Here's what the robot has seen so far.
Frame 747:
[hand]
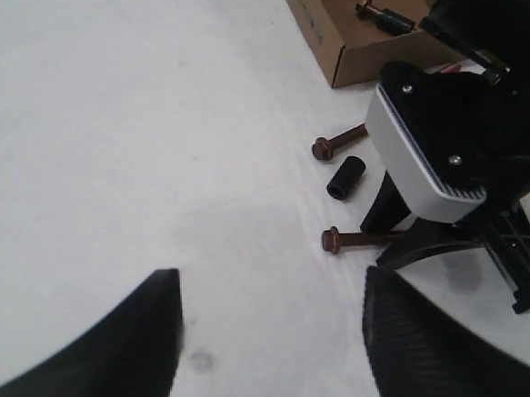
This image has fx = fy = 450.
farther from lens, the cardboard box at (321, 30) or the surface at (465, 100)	the cardboard box at (321, 30)
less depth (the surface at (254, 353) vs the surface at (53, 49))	the surface at (254, 353)
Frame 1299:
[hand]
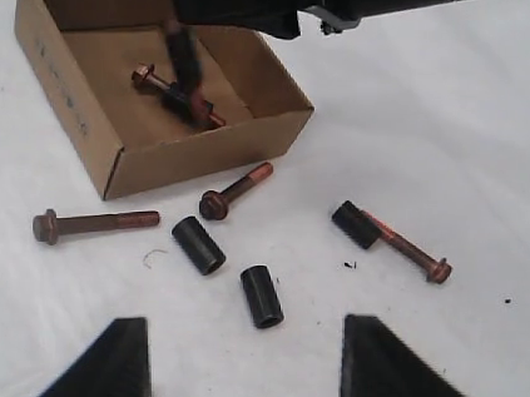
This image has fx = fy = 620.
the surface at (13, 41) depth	42.3 cm
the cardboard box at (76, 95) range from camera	36.6 cm
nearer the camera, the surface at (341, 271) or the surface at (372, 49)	the surface at (341, 271)
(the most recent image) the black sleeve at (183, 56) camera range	42.1 cm
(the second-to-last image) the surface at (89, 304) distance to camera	30.3 cm
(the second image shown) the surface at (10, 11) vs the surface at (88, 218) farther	the surface at (10, 11)
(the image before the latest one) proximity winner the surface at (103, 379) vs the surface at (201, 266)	the surface at (103, 379)
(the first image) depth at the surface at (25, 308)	30.0 cm
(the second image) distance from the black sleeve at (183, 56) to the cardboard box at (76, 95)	8.7 cm
